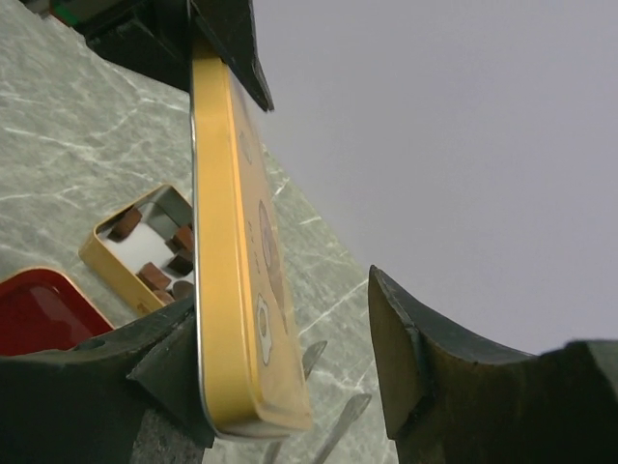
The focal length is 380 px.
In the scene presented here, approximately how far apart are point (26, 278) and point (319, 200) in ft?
1.49

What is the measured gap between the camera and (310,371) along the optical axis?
526 millimetres

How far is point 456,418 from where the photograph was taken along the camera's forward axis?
2.36 inches

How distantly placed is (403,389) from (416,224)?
1.872 ft

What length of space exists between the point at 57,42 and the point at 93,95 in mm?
80

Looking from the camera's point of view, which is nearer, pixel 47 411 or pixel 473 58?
pixel 47 411

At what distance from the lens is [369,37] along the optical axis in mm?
528

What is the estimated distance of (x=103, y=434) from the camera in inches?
2.40

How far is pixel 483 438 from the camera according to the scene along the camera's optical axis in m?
0.05

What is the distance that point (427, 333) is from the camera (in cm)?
8.3

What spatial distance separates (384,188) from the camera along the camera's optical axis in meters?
0.63

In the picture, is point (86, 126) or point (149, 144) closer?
point (86, 126)

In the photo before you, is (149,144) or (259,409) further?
(149,144)

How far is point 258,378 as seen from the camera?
93 millimetres

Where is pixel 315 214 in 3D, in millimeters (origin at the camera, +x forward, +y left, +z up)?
(694, 2, 28)

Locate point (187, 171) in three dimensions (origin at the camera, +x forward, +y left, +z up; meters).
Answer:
(0.534, 0.181, 0.082)

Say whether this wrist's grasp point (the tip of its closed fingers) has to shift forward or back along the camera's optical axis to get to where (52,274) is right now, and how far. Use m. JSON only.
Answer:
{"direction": "forward", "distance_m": 0.200}

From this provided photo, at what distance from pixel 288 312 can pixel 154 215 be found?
338 millimetres

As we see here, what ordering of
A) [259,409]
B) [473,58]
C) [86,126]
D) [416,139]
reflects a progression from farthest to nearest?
[416,139]
[473,58]
[86,126]
[259,409]

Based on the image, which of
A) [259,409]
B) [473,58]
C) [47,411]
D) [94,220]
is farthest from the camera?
[473,58]

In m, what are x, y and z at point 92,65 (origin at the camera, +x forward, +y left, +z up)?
(0.498, 0.297, 0.218)

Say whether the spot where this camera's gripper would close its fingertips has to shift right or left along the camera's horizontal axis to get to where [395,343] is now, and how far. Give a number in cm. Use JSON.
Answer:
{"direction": "right", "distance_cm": 2.5}

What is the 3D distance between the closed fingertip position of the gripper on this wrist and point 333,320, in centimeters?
47.8

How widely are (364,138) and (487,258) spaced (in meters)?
0.28

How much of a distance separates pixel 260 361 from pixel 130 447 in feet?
0.12

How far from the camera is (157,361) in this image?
0.244ft

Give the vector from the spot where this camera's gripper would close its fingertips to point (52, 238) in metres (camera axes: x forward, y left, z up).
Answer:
(0.230, 0.261, 0.010)
